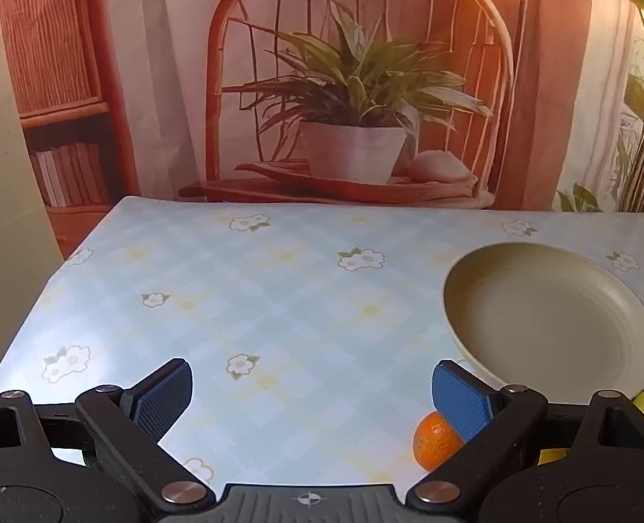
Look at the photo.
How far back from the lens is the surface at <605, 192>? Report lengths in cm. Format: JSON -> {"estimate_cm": 60.4}
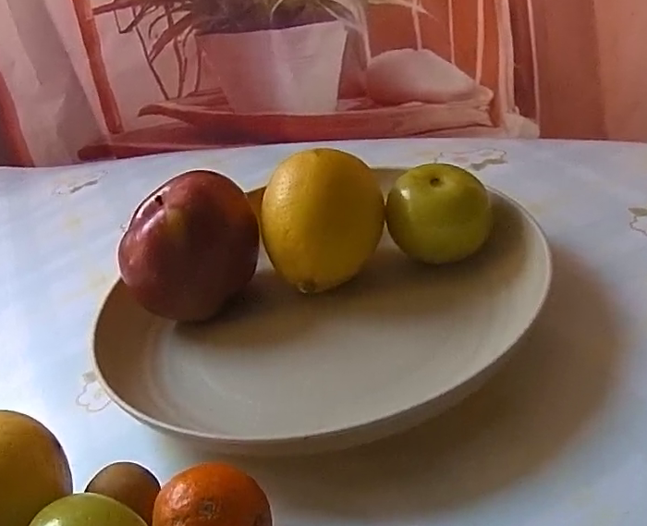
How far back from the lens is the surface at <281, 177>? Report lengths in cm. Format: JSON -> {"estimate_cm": 30.6}
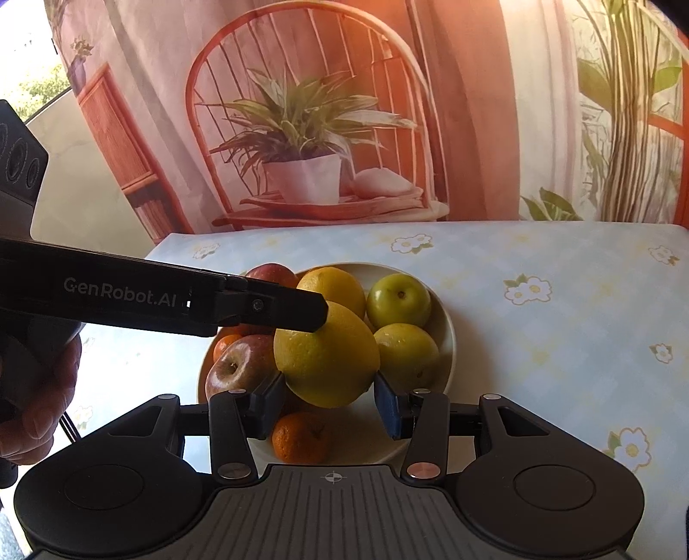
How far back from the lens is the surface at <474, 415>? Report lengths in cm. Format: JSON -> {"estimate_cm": 8.4}
